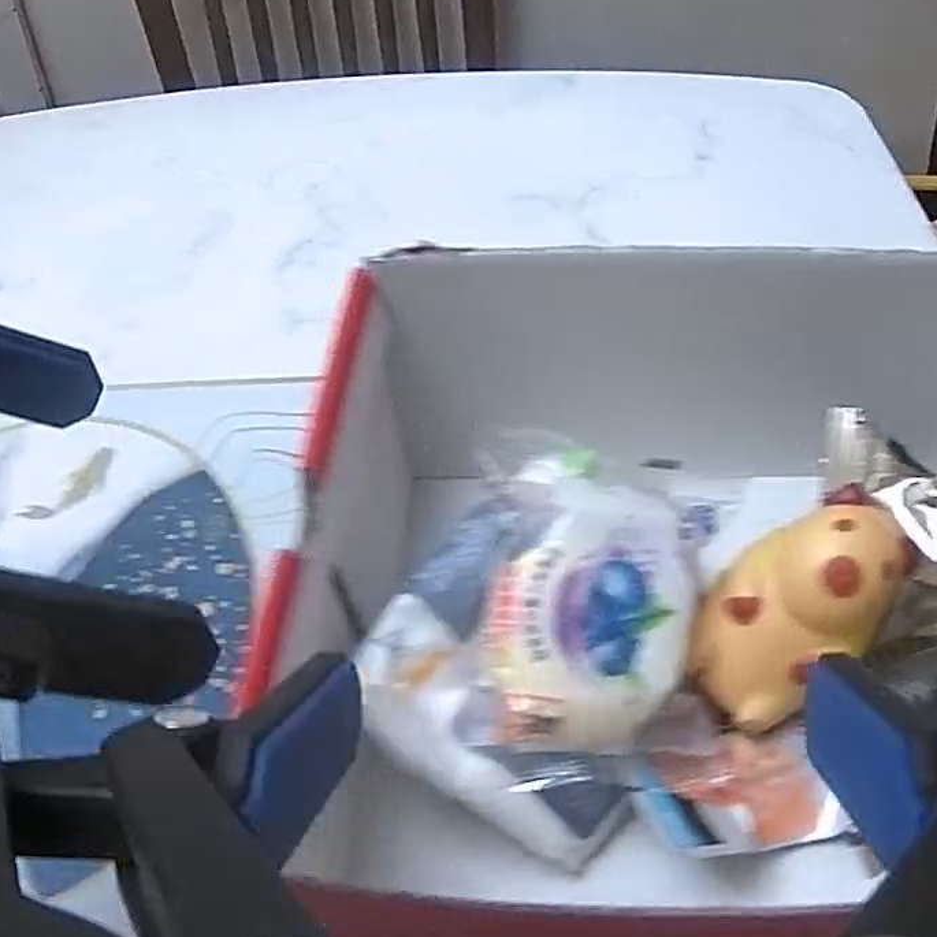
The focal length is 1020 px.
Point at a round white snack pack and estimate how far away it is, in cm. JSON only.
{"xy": [583, 634], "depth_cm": 26.9}
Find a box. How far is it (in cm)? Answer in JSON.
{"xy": [696, 368], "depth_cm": 36.6}
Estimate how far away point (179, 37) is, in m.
1.13
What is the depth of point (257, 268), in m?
0.52
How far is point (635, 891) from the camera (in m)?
0.29
